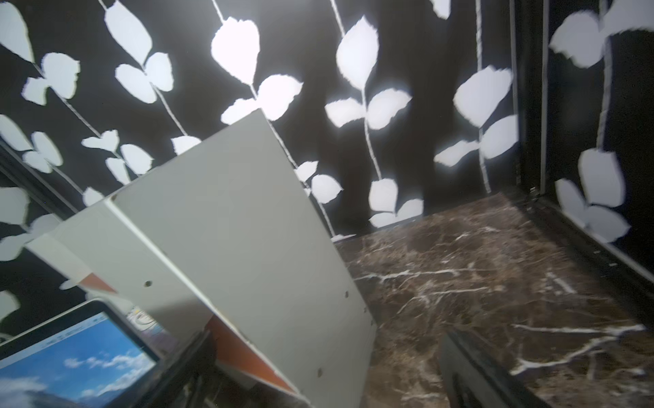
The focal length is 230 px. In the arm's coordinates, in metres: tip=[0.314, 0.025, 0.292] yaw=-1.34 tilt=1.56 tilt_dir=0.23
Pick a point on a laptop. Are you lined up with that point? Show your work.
Laptop: pixel (76, 361)
Going straight down, the gripper lands: below the image
Offset right in the image ≈ -0.260 m
Offset up in the image ≈ 0.064 m
Image right, in the arm's axes = (cos(yaw), sin(yaw)) = (cos(-1.34), sin(-1.34)) = (0.229, -0.973)
Image up, in the arm's axes = (-sin(yaw), cos(yaw)) = (0.973, 0.229)
Move = offset right · image right + offset up · image up = -0.260 · (0.229, -0.973) + 0.064 · (0.973, 0.229) = (0.003, 0.268) m
Target = tip + move = (0.314, 0.025) + (0.003, 0.268) = (0.317, 0.293) m
Length of the move = √(0.003² + 0.268²) = 0.268 m
Lined up (within 0.02 m)? 0.268 ≥ 0.02, so no
